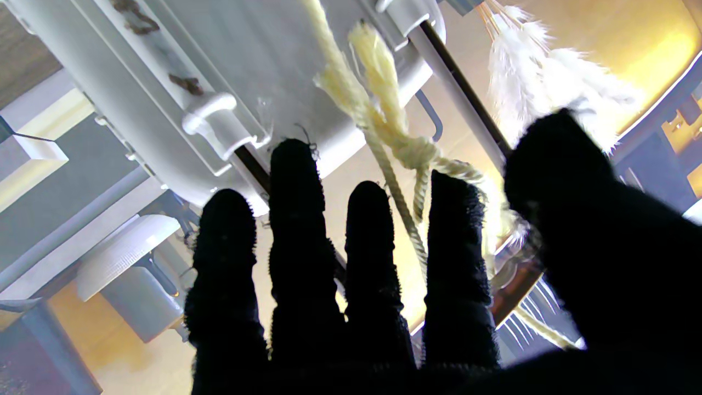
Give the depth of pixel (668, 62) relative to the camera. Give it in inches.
16.5 in
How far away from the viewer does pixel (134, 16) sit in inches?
5.1 in
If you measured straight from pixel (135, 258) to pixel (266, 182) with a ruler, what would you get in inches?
12.9 in
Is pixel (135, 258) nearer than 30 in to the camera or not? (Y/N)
Y
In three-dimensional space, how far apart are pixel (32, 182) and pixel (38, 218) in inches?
1.8 in
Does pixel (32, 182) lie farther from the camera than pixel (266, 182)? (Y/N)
Y
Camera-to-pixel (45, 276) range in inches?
13.9 in
